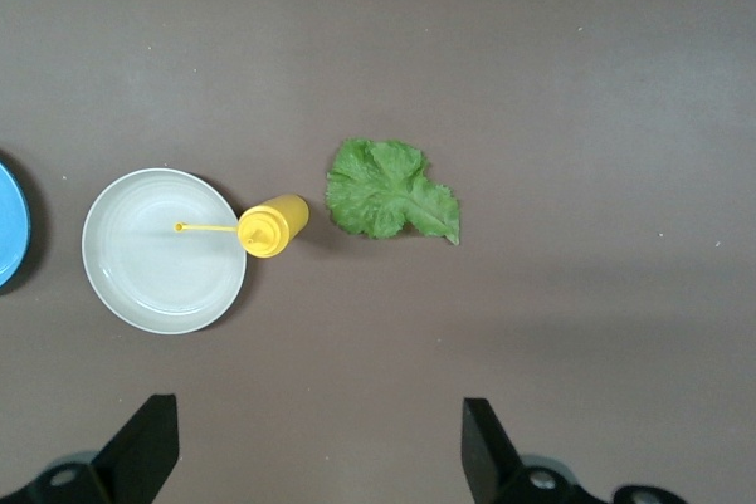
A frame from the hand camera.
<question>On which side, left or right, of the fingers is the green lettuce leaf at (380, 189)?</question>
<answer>For the green lettuce leaf at (380, 189), it's right.</answer>
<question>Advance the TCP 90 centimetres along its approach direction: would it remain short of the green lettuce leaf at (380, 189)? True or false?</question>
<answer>false</answer>
